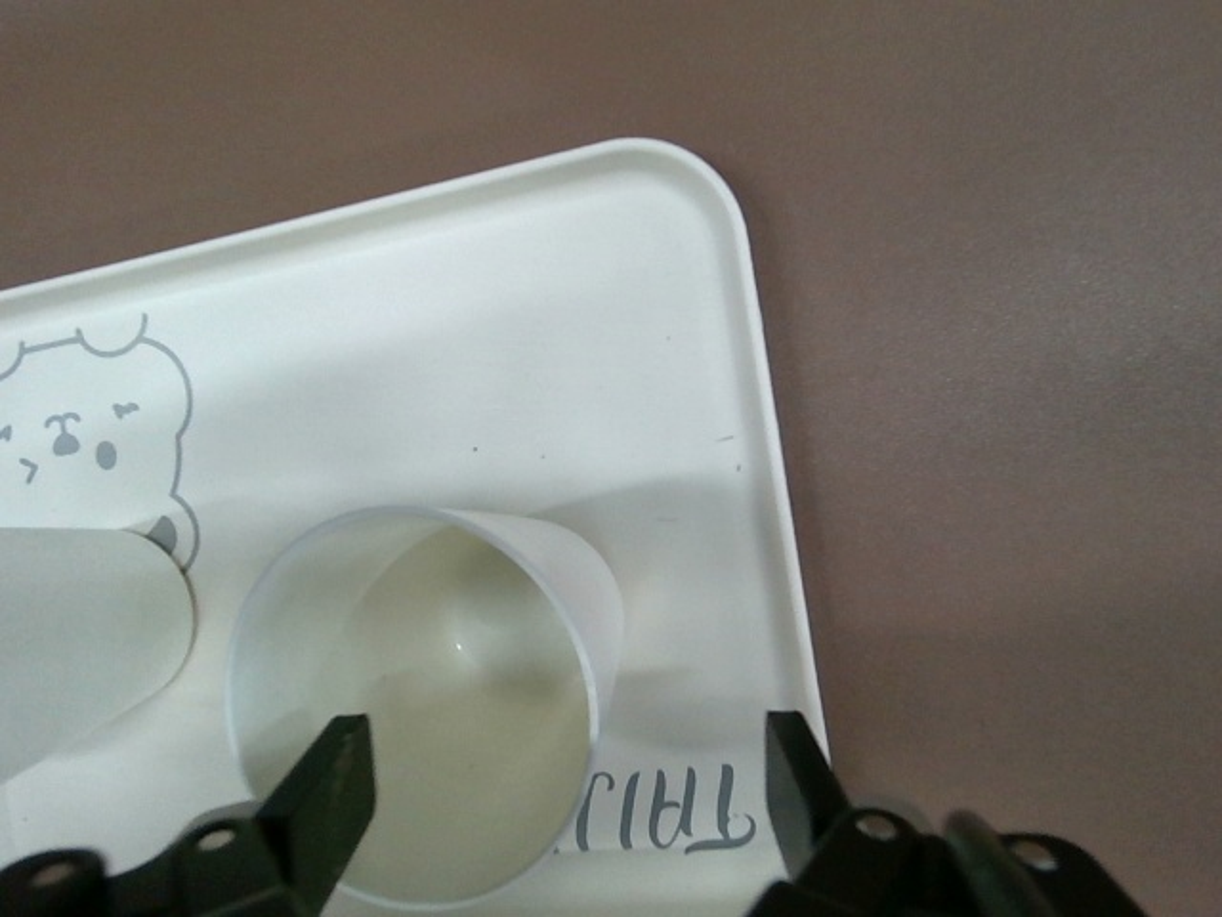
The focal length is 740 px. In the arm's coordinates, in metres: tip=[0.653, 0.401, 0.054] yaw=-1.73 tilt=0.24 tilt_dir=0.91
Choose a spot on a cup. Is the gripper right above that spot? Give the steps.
Cup: at (468, 629)
Where the gripper would land: (604, 681)
Gap right in the image ≈ -0.045 m
Gap up in the image ≈ 0.009 m
Image right, in the arm's axes = (cos(yaw), sin(yaw)) = (cos(-1.73), sin(-1.73)) = (-0.159, -0.987)
Image up, in the arm's axes = (-sin(yaw), cos(yaw)) = (0.987, -0.159)
Move = gap right × image right + gap up × image up = -0.045 × (-0.159, -0.987) + 0.009 × (0.987, -0.159) = (0.016, 0.043) m
New position = tip + move = (0.653, 0.401) + (0.016, 0.043) = (0.669, 0.444) m
Length of the move = √(0.016² + 0.043²) = 0.046 m
Lined up (within 0.02 m)? 0.046 ≥ 0.02, so no
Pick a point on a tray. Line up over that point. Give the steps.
Tray: at (527, 339)
Where the gripper would land: (604, 681)
Gap right in the image ≈ -0.026 m
Gap up in the image ≈ 0.096 m
Image right, in the arm's axes = (cos(yaw), sin(yaw)) = (cos(-1.73), sin(-1.73)) = (-0.159, -0.987)
Image up, in the arm's axes = (-sin(yaw), cos(yaw)) = (0.987, -0.159)
Move = gap right × image right + gap up × image up = -0.026 × (-0.159, -0.987) + 0.096 × (0.987, -0.159) = (0.099, 0.010) m
New position = tip + move = (0.653, 0.401) + (0.099, 0.010) = (0.752, 0.411) m
Length of the move = √(0.099² + 0.010²) = 0.100 m
Lined up before moving (within 0.02 m)? 0.100 ≥ 0.02, so no
